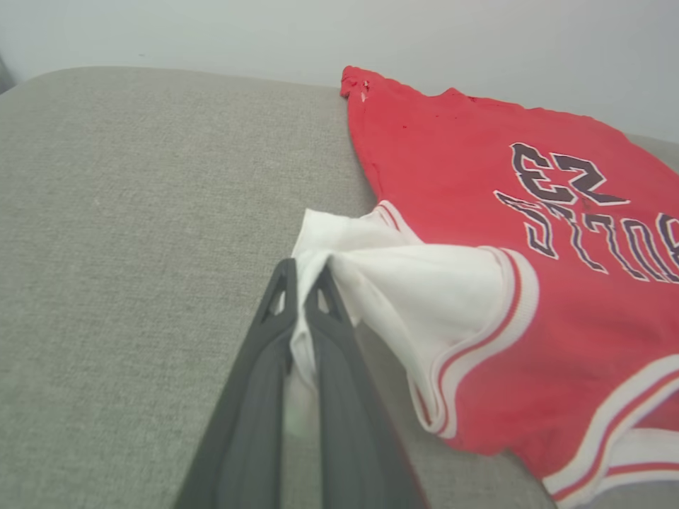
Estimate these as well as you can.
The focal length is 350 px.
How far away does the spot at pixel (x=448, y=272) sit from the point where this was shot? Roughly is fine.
12 centimeters
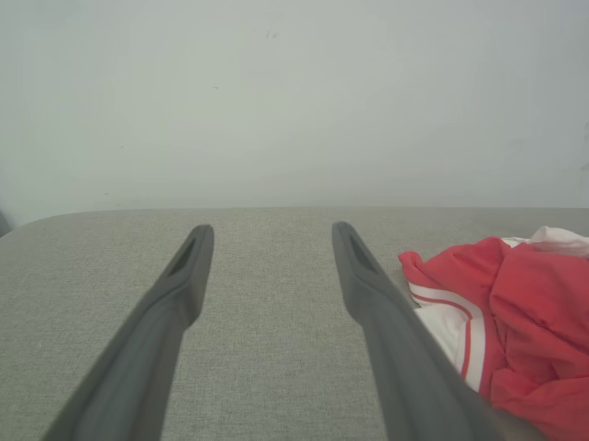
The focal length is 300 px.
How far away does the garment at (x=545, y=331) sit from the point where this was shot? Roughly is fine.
19 centimeters
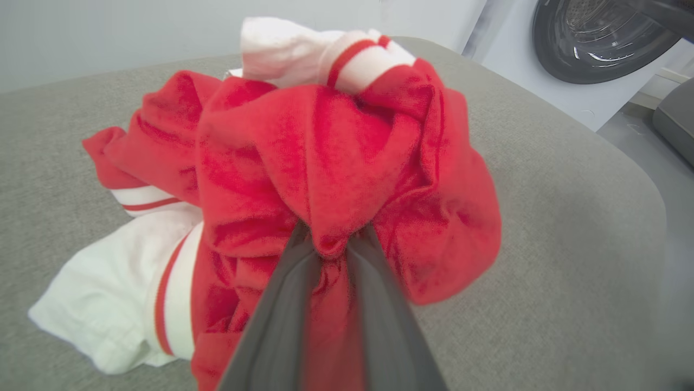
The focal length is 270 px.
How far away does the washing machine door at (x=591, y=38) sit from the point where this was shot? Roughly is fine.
71 centimeters
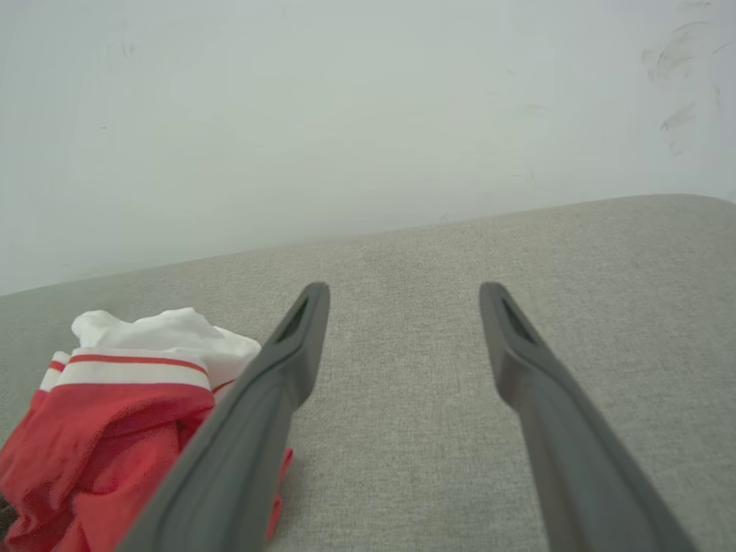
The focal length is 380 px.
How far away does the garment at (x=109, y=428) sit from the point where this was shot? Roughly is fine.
16 centimeters
